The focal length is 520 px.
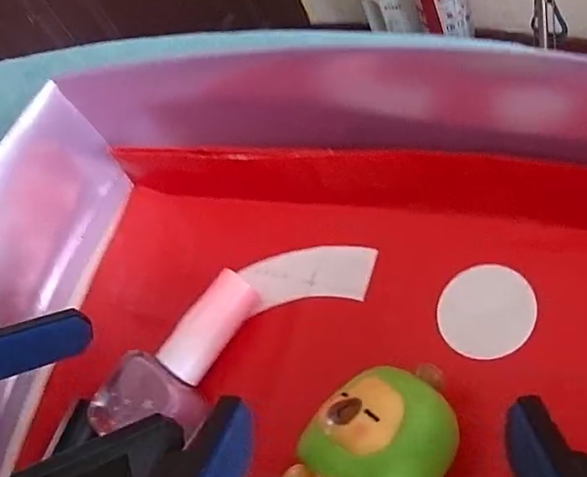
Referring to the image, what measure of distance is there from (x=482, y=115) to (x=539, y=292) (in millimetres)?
57

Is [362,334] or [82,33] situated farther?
[82,33]

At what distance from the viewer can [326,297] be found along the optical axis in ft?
0.590

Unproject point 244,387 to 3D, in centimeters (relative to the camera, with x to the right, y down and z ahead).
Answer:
(-1.8, 5.1, 17.5)

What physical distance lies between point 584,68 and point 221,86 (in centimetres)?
12.1

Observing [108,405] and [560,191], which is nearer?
[560,191]

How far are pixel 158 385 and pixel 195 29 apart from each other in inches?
42.82

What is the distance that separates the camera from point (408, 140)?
0.527 ft

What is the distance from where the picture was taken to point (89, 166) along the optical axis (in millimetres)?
255

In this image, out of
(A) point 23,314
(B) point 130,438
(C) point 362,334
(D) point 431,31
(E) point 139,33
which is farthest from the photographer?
(D) point 431,31

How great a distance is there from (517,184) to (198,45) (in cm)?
24.0

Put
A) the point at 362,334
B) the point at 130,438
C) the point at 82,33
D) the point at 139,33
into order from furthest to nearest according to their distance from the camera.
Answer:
the point at 139,33
the point at 82,33
the point at 362,334
the point at 130,438

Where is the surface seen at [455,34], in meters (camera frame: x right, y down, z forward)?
(0.359, -0.482, 1.094)

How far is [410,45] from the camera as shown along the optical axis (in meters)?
0.133

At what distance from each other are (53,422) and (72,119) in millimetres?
143

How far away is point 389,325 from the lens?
0.165 m

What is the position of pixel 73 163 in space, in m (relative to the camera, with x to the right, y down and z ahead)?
(-0.113, -0.039, 0.246)

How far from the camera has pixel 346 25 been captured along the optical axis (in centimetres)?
139.7

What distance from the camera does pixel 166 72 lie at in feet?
0.621

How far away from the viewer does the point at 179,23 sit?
106.0 centimetres

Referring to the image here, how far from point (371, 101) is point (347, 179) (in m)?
0.034

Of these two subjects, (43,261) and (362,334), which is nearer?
(362,334)

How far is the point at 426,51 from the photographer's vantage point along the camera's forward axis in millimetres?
132
